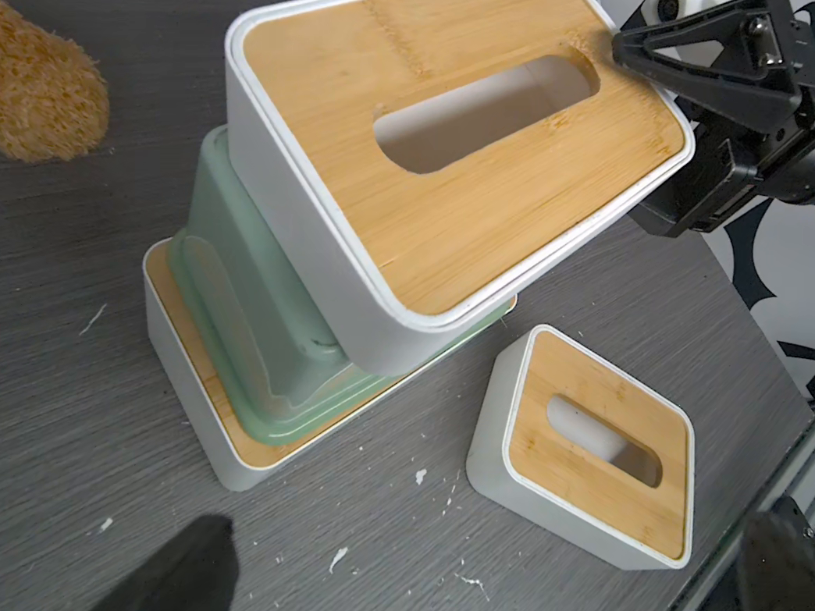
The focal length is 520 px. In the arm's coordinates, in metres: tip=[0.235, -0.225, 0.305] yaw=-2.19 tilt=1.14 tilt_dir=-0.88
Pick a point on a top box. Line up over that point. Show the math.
Top box: pixel (446, 136)
Going straight down, the gripper lands at: (237, 608)
Offset right in the picture: about 0.009 m
Offset up in the picture: about 0.137 m
Picture right, in the arm's axes = (cos(yaw), sin(yaw)) = (cos(-2.19), sin(-2.19)) = (-0.580, -0.814)
Picture up, in the arm's axes = (-sin(yaw), cos(yaw)) = (0.814, -0.580)
Move = offset right * picture right + offset up * picture up = 0.009 * (-0.580, -0.814) + 0.137 * (0.814, -0.580) = (0.106, -0.087) m
Target = tip + move = (0.235, -0.225) + (0.106, -0.087) = (0.341, -0.312) m
Length of the move = sqrt(0.106^2 + (-0.087)^2) = 0.137 m
Lined up before the move (within 0.02 m)? 0.137 >= 0.02, so no
